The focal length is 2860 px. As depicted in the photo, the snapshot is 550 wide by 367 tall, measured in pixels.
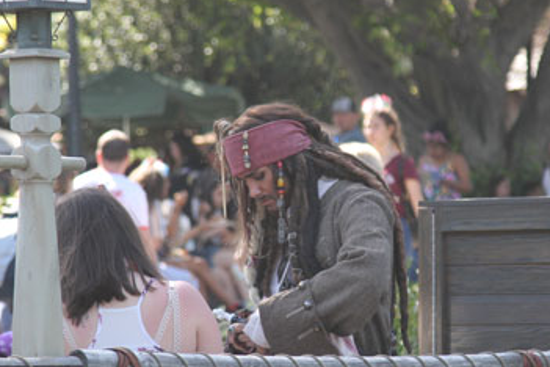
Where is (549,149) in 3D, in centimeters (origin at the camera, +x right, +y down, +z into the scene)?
(279, -34, 2905)

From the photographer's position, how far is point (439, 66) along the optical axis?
92.4 ft

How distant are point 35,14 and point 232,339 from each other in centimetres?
126

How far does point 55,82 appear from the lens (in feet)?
22.0

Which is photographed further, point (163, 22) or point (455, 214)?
point (163, 22)

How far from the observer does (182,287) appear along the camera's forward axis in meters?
8.13

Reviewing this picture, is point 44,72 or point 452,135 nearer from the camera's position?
point 44,72

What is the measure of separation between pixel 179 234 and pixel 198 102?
43.9ft

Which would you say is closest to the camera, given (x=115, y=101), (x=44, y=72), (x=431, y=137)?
(x=44, y=72)

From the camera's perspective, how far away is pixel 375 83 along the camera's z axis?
29.7 m

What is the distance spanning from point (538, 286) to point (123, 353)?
417 centimetres

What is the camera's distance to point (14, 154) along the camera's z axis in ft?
21.6

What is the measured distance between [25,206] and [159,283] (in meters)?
1.57

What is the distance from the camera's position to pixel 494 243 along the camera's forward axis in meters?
8.50

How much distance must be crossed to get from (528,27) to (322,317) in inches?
842

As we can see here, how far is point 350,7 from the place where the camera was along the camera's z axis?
2969cm

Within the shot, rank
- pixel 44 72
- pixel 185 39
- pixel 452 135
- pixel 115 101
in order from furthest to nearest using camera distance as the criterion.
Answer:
pixel 185 39
pixel 115 101
pixel 452 135
pixel 44 72

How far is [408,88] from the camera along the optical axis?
30.2 m

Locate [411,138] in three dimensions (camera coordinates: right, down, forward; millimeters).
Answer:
(1411, -462, 29616)

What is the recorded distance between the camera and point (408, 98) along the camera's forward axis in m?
29.6

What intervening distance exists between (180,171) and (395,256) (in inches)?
906

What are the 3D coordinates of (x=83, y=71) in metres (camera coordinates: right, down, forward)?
(-4.00, -2.35, 59.99)

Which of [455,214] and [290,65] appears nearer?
[455,214]
